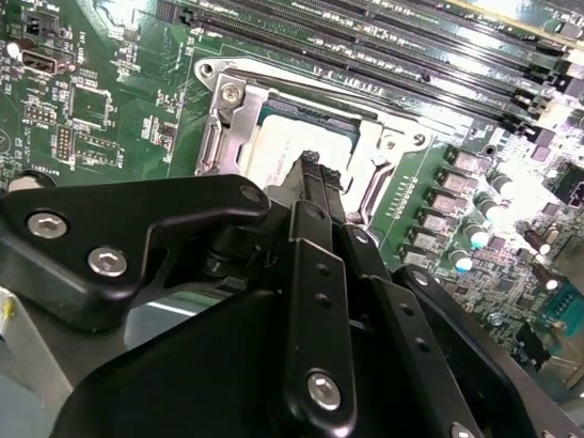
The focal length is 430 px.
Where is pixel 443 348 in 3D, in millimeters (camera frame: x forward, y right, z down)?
(105, 37, 32)

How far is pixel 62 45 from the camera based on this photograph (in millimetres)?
166

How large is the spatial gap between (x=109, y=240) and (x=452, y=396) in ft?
0.217

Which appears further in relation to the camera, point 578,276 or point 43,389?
point 578,276

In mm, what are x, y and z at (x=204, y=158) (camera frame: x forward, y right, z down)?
(183, -38, -26)

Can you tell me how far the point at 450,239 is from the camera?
0.680 feet

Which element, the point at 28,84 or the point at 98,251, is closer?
the point at 98,251

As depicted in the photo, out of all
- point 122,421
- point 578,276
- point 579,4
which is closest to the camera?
point 122,421

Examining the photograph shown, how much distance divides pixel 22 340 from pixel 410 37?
6.24 inches

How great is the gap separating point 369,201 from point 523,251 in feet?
0.271

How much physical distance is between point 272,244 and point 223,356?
0.044 meters

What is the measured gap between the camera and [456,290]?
220 millimetres

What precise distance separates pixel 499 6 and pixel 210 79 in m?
0.113

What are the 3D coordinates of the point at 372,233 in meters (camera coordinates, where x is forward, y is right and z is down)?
(0.205, 0.038, 0.007)

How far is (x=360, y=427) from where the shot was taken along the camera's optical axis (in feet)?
0.226

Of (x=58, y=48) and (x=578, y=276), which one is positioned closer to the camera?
(x=58, y=48)

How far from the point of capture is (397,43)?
164 mm

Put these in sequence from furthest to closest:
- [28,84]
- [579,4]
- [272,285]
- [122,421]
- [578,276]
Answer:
[578,276]
[28,84]
[579,4]
[272,285]
[122,421]

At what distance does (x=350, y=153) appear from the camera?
18.1 centimetres

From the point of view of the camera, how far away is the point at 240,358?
2.80 inches

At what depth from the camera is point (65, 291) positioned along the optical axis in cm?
6.6

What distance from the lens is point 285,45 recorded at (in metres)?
0.164
